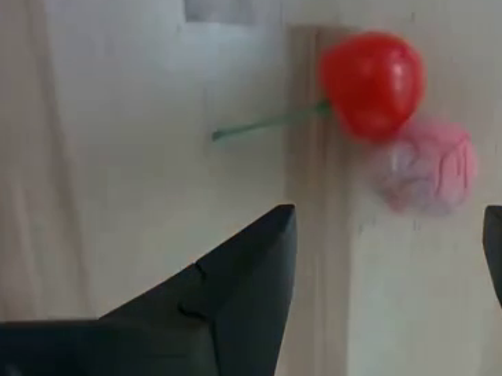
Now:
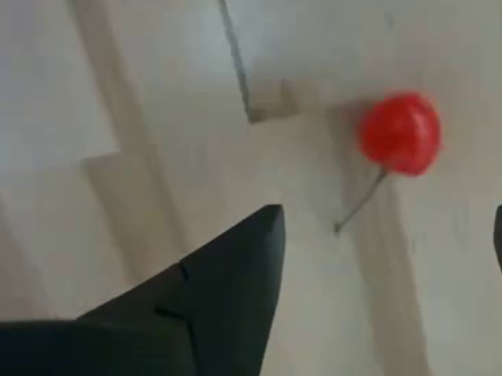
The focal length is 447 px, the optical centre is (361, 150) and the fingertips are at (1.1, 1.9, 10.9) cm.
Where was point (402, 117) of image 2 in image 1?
[380, 63]
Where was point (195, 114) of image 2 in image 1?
out of view
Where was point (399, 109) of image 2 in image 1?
[378, 52]
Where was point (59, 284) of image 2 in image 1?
out of view
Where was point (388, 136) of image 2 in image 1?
[359, 81]
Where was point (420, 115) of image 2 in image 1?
[401, 66]
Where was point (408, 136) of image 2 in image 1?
[381, 87]
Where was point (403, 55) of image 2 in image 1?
out of view
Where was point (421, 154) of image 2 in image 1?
[393, 113]
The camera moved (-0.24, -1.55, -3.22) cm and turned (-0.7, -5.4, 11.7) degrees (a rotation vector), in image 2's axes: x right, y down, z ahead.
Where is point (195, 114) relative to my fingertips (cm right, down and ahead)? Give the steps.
In image 1: out of view, so can't triangulate
Estimated depth ≈ 14.2 cm
Right of the camera = (x − centre x) × depth ÷ focal length = (195 − 361) × 14.2 ÷ 447 = -5.3 cm
Down from the camera = (y − centre y) × depth ÷ focal length = (114 − 150) × 14.2 ÷ 447 = -1.1 cm
Offset = (right, down, depth) − fingertips = (-5.3, -1.1, 14.2) − (1.1, 1.9, 10.9) = (-6.4, -3.0, 3.3) cm
Would the fingertips close on that exact spot? no
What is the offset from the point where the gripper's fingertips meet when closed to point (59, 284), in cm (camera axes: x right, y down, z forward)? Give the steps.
In image 1: out of view, so can't triangulate
Estimated depth ≈ 15.3 cm
Right of the camera ≈ -10.5 cm
Down from the camera ≈ 4.7 cm
Offset = (right, down, depth) − fingertips = (-10.5, 4.7, 15.3) − (1.1, 1.9, 10.9) = (-11.6, 2.8, 4.4) cm
Would the fingertips close on that exact spot? no
